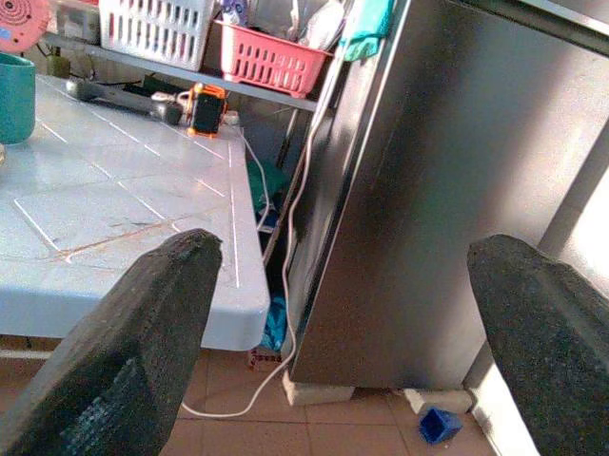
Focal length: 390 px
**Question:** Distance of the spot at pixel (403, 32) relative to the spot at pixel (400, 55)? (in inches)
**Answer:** Approx. 1.6 inches.

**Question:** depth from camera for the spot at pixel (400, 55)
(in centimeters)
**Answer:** Approx. 74.5 centimeters.

